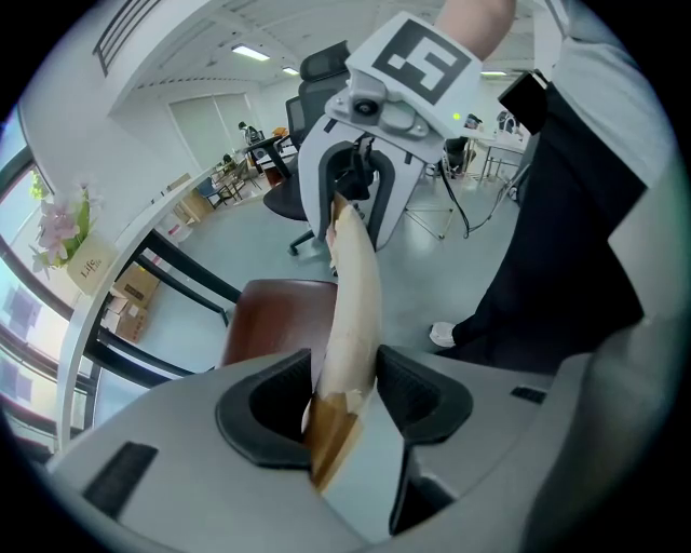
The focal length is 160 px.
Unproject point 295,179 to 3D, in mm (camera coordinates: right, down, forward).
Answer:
(-301, -595, 933)

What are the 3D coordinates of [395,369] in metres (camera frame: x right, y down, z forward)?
(0.026, 0.047, 0.070)

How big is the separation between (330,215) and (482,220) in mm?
1535

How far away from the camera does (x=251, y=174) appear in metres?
2.962

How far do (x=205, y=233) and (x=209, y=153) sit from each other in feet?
8.571

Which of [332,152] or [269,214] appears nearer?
[332,152]

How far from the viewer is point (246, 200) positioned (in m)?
2.347

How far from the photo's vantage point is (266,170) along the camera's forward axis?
1.578m

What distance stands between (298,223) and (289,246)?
40.4cm

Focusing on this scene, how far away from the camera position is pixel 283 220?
4.984 feet

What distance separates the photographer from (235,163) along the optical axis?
120.75 inches

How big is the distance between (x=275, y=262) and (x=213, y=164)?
3911 mm

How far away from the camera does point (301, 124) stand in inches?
41.39

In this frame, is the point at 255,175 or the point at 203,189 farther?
the point at 255,175

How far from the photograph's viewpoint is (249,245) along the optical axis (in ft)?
4.578

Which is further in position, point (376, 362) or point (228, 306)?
point (228, 306)

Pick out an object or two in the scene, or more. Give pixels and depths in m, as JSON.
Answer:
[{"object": "rail", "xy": [352, 304], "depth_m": 0.094}]

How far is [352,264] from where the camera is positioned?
102mm
